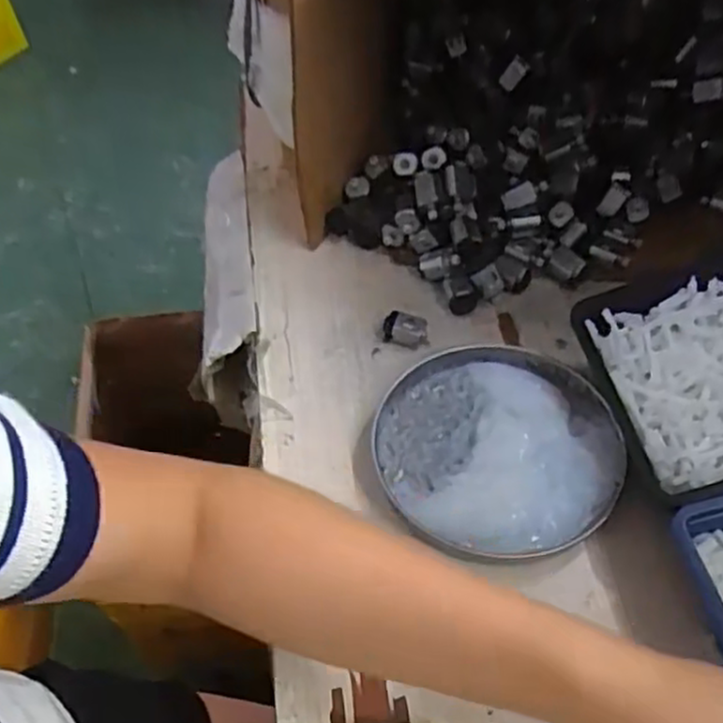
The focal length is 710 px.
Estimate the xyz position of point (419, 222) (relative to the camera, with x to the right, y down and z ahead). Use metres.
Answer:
(0.041, -0.089, 0.512)

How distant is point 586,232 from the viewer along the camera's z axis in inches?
20.60

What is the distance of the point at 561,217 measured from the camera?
52.3 centimetres

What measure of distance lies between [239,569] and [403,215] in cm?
30.6

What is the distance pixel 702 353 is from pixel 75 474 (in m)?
0.335

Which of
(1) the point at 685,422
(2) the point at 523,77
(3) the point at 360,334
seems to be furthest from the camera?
(2) the point at 523,77

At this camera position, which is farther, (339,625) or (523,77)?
(523,77)

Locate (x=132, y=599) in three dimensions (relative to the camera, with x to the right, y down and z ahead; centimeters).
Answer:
(-9.7, 10.3, 29.3)

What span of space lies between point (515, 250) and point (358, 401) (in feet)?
0.534

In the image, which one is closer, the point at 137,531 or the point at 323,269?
the point at 137,531

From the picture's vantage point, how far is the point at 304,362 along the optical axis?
1.572 feet

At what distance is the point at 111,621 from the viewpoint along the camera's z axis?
1.591 feet

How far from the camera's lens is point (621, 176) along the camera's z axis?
0.539 m

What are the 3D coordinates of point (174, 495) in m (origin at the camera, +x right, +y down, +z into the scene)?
(-0.075, 0.056, 0.285)

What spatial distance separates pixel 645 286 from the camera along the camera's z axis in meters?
0.438

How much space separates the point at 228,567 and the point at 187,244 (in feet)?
4.413

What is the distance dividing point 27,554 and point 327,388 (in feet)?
0.831

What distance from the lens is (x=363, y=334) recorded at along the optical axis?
0.494 metres

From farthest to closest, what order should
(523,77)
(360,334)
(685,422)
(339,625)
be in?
(523,77) → (360,334) → (685,422) → (339,625)

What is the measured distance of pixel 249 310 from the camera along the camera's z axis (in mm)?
505

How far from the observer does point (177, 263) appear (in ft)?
5.056

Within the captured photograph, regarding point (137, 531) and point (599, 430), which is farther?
point (599, 430)

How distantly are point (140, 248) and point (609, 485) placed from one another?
56.21 inches
